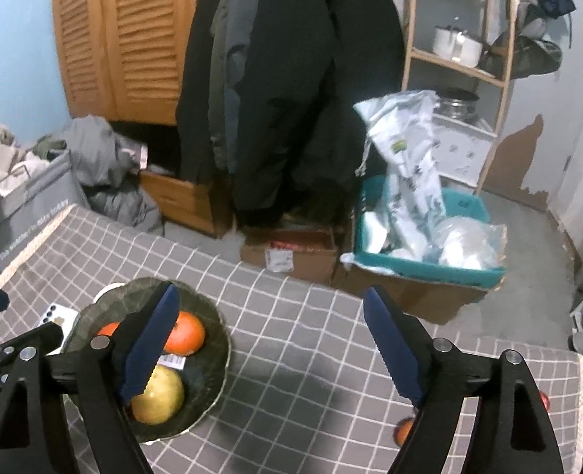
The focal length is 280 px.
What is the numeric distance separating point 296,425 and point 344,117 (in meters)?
0.538

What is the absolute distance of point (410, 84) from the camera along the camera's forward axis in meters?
0.806

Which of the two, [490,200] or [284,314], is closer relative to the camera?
[284,314]

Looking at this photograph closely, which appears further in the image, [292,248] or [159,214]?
[159,214]

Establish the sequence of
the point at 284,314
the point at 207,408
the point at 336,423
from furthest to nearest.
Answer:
the point at 284,314 > the point at 336,423 > the point at 207,408

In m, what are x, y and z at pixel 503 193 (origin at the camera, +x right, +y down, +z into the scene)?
(1.344, -0.236, 1.362)

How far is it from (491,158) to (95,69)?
4.158 ft

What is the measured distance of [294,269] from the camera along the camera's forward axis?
30.79 inches

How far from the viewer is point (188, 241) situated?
0.975 metres

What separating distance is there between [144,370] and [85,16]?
1.079 meters

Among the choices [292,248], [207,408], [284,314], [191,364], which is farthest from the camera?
[292,248]

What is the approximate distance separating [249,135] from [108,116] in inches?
25.90

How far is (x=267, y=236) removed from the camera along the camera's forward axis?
33.62 inches

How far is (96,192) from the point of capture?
0.742m

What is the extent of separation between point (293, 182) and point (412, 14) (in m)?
0.552

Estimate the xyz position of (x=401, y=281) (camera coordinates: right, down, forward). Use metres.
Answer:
(0.226, 0.093, 0.533)

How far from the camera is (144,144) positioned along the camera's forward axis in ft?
2.988

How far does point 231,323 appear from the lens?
14.85 inches

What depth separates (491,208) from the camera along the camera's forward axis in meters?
1.266

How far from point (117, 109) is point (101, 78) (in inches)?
5.23

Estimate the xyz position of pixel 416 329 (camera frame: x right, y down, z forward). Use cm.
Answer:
(4.3, 3.2, 8.5)

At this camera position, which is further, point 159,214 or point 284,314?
point 159,214

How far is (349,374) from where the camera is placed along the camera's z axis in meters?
0.323
